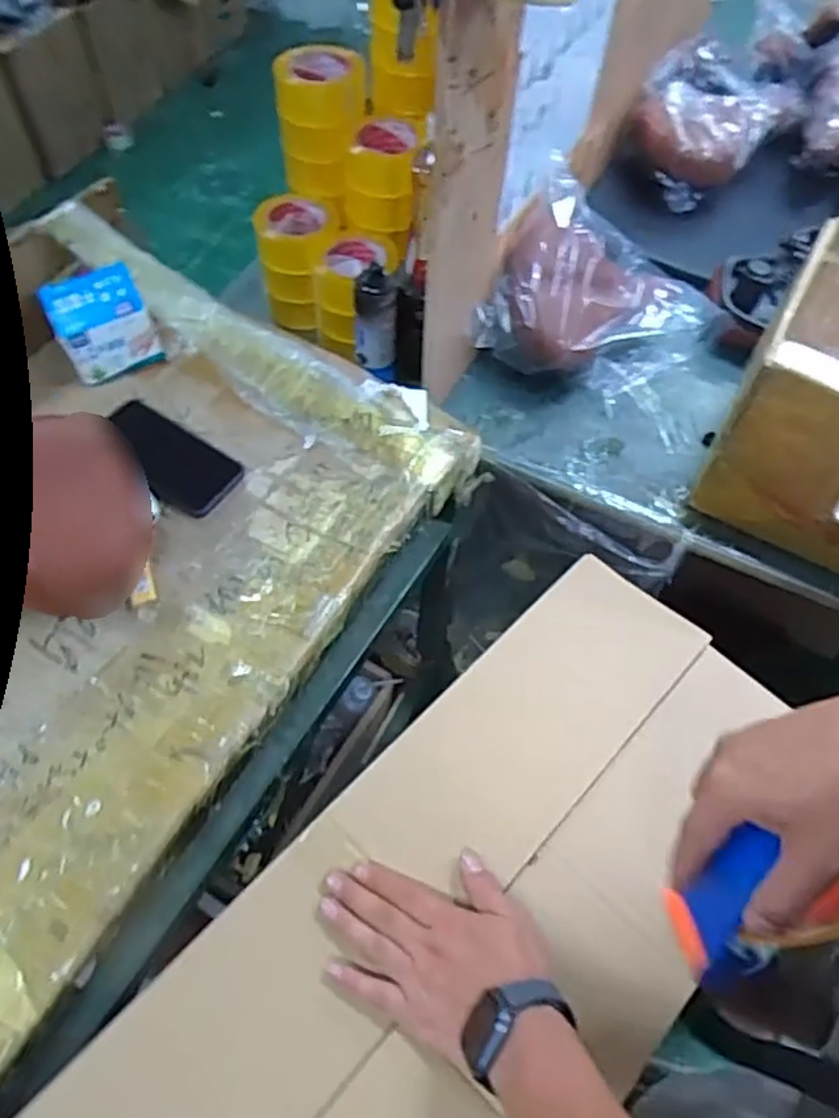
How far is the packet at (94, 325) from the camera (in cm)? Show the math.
Edges: (78, 273), (120, 376)
True span across the line of sight ≈ 12.8 cm
Apparent span = √((120 − 78)² + (376 − 273)²) = 111 px
Focal length ≈ 750 px
Distance = focal length × true span ÷ apparent span = 750 × 12.8 ÷ 111 = 86.5 cm
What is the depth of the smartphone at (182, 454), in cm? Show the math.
Edges: (107, 416), (228, 493)
True span across the line of sight ≈ 15.8 cm
Apparent span = √((228 − 107)² + (493 − 416)²) = 143 px
Distance = focal length × true span ÷ apparent span = 750 × 15.8 ÷ 143 = 82.9 cm
